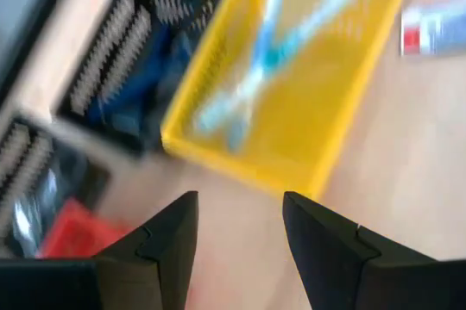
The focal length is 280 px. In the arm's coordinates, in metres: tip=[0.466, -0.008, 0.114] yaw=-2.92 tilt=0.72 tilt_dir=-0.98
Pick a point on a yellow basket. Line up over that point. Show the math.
Yellow basket: pixel (285, 159)
Going straight down, the gripper lands at: (276, 226)
Offset right in the image: about 0.010 m
Offset up in the image: about 0.051 m
Image right, in the arm's axes = (cos(yaw), sin(yaw)) = (cos(-2.92), sin(-2.92)) = (-0.976, -0.220)
Image up, in the arm's axes = (-sin(yaw), cos(yaw)) = (0.220, -0.976)
Move = offset right * image right + offset up * image up = 0.010 * (-0.976, -0.220) + 0.051 * (0.220, -0.976) = (0.001, -0.052) m
New position = tip + move = (0.466, -0.008) + (0.001, -0.052) = (0.467, -0.060) m
Length of the move = sqrt(0.001^2 + (-0.052)^2) = 0.052 m
Lined up to begin with (within 0.02 m)? 0.052 >= 0.02, so no
